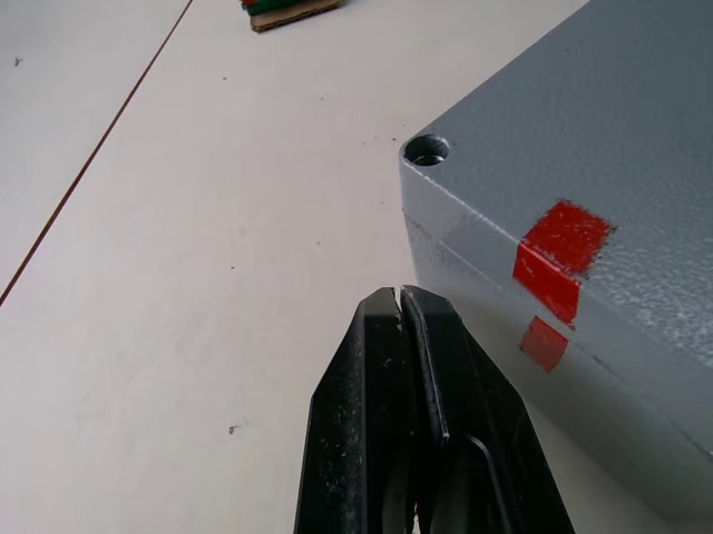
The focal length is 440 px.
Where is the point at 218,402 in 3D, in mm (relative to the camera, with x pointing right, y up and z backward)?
(-36, -36, -115)

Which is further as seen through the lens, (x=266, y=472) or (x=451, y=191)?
(x=266, y=472)

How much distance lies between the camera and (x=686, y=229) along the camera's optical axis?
6.3 centimetres

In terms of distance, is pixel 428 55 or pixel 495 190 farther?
pixel 428 55

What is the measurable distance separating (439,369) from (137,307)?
0.106m

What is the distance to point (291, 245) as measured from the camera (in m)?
0.136

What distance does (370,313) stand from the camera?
8.2 cm

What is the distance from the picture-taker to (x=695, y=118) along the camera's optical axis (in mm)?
73

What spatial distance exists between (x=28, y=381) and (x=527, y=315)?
0.462 feet

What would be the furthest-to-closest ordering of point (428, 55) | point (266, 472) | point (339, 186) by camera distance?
point (428, 55) > point (339, 186) > point (266, 472)

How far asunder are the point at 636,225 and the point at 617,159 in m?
0.013

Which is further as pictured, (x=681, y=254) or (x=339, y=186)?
(x=339, y=186)

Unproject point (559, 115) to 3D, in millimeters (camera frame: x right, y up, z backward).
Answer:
(37, 27, -79)

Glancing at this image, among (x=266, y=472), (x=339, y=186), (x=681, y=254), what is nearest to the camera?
(x=681, y=254)

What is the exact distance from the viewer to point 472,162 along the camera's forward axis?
7.7 centimetres

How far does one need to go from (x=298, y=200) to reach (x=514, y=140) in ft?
0.271

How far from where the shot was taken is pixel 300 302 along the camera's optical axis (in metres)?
0.126

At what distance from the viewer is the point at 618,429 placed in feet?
0.258

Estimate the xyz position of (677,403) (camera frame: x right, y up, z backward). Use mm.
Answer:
(47, -20, -63)

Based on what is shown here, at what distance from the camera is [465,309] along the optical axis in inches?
3.74

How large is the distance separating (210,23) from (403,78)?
0.370 feet

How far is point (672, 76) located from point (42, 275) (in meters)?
0.186

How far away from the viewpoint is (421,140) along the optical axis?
8.1 cm
